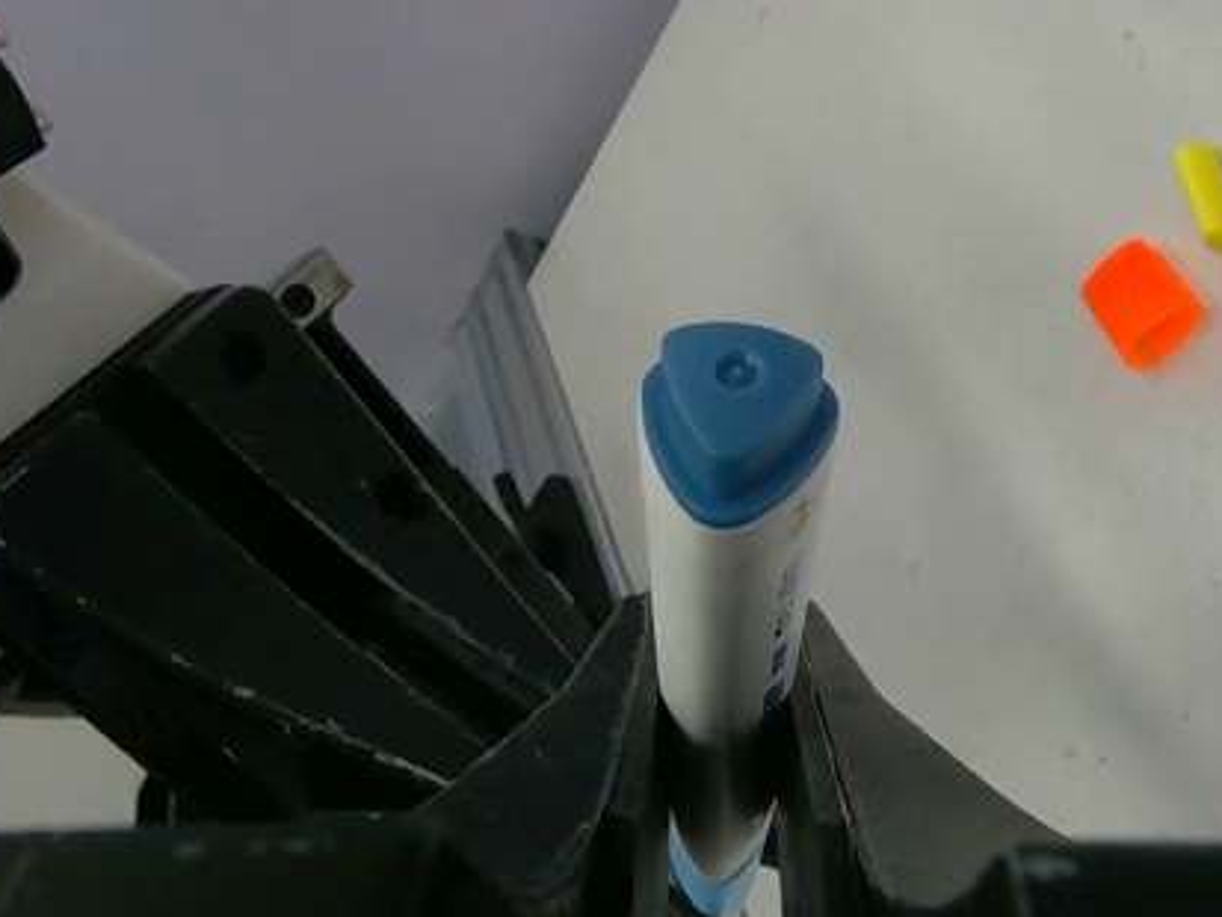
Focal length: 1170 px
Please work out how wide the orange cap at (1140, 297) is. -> I'd say 1.3 inches.
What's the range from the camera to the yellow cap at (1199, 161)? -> Looks like 13.0 inches.
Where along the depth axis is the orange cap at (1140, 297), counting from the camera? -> It's 13.1 inches away.
